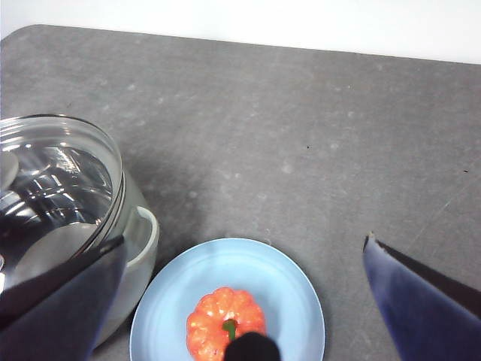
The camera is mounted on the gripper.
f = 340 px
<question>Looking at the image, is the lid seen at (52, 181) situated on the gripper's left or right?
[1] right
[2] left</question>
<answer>2</answer>
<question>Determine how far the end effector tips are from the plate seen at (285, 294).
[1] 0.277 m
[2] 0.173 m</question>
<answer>1</answer>
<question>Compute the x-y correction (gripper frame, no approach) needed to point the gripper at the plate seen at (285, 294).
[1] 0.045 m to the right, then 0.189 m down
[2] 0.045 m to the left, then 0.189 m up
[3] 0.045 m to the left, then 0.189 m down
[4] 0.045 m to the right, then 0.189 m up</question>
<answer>1</answer>
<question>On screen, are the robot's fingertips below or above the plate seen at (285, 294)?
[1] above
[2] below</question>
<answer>1</answer>
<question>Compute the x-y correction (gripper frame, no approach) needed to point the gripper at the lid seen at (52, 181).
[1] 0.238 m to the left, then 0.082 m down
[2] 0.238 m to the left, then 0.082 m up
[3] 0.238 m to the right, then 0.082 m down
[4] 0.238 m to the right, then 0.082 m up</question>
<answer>1</answer>
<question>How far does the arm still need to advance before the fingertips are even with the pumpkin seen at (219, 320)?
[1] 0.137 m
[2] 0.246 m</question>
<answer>1</answer>
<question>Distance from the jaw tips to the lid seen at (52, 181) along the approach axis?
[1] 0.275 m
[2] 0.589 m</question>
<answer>1</answer>
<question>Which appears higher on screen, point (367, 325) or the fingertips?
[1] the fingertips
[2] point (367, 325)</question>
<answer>1</answer>
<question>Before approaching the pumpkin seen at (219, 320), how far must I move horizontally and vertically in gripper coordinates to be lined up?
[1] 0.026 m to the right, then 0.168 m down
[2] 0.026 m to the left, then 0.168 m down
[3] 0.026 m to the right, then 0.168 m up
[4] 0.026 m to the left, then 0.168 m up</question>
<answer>2</answer>
